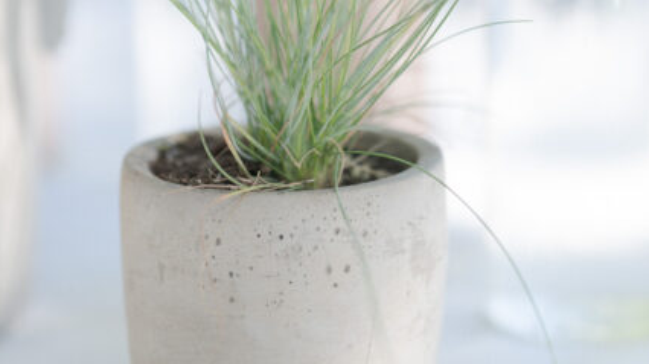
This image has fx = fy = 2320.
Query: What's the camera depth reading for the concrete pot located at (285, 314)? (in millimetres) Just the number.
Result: 577
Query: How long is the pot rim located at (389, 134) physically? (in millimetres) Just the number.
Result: 84
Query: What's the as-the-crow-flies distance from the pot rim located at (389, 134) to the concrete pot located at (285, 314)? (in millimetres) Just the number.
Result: 75
